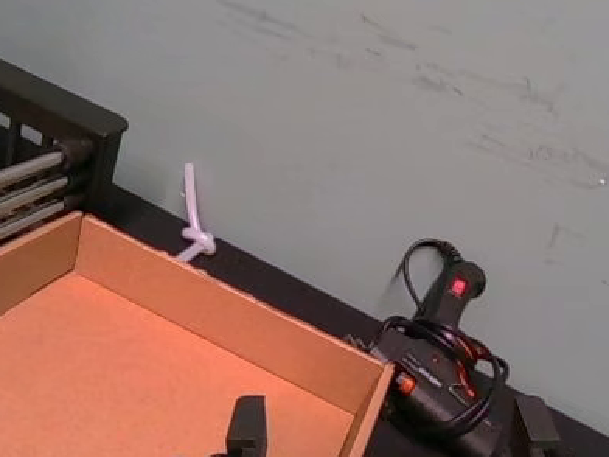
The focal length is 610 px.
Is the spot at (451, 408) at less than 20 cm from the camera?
Nope
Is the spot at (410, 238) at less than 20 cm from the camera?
Nope
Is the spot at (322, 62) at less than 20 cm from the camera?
Nope
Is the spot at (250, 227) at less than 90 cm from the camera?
Yep
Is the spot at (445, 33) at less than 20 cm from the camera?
Nope
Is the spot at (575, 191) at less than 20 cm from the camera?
Nope
